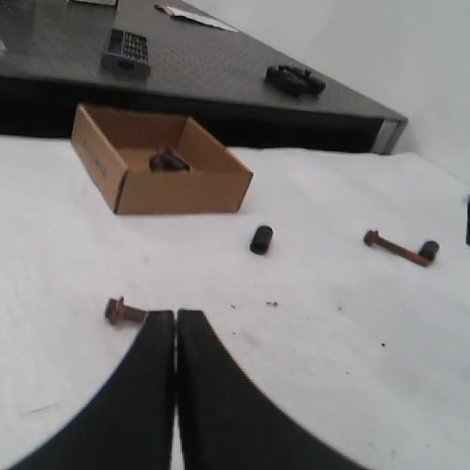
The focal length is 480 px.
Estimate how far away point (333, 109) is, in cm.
85.8
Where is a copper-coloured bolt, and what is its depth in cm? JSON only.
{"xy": [117, 312], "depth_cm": 33.9}
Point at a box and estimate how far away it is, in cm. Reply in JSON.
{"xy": [140, 191], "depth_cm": 46.1}
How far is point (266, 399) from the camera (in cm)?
7.9
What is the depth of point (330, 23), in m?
1.094
